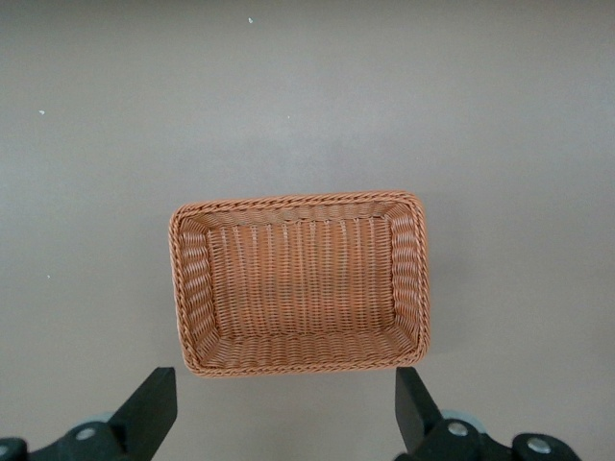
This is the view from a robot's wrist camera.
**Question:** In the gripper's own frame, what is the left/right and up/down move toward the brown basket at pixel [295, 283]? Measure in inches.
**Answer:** left 0.5, down 1.8

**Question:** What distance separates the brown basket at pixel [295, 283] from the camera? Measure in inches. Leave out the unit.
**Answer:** 22.0

